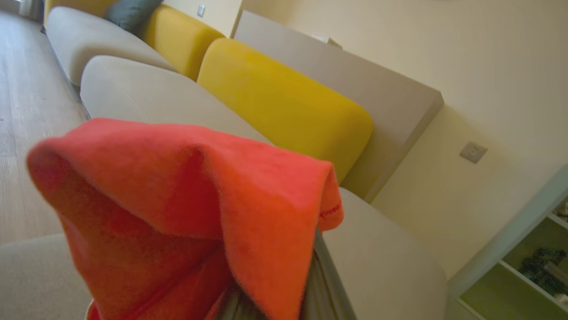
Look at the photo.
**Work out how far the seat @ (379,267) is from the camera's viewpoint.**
Close to 23 inches.

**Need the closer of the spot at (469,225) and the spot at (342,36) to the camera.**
The spot at (469,225), it seems.

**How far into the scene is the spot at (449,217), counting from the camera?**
About 48 inches from the camera.

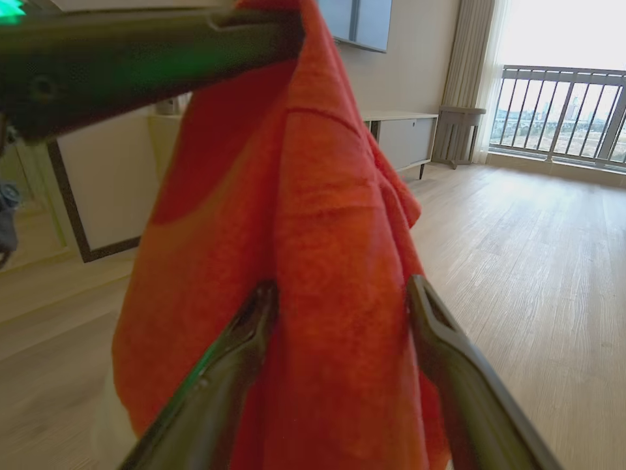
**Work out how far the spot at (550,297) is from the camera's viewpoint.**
Close to 43 inches.

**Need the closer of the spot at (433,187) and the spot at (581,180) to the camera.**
The spot at (433,187), it seems.

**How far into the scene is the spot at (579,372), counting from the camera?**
About 31 inches from the camera.

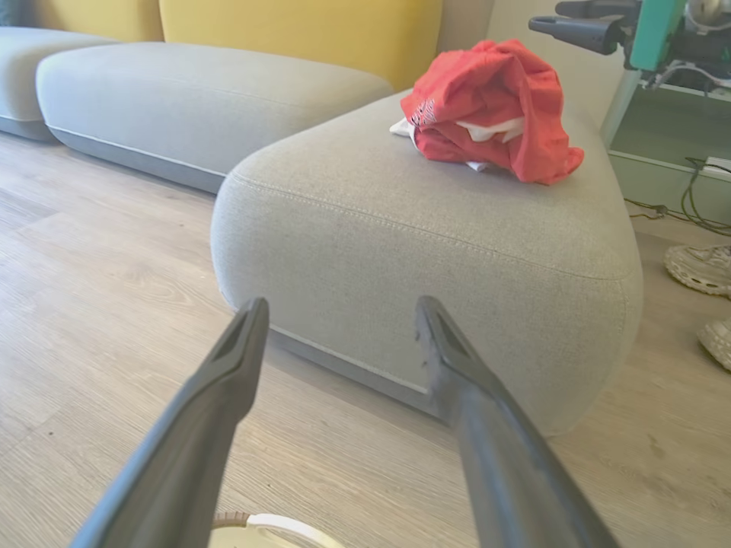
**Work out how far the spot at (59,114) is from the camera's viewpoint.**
Close to 48 inches.

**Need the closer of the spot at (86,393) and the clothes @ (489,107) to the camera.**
The clothes @ (489,107), it seems.

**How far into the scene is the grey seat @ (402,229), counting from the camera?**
About 18 inches from the camera.

